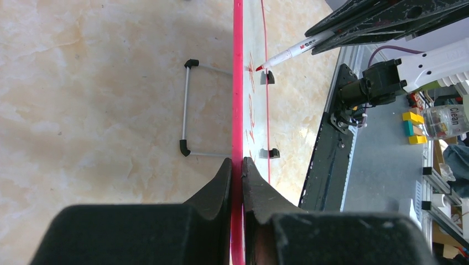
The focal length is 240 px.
how far from the marker are the gripper tips right now
The fingertips are 134 millimetres from the marker.
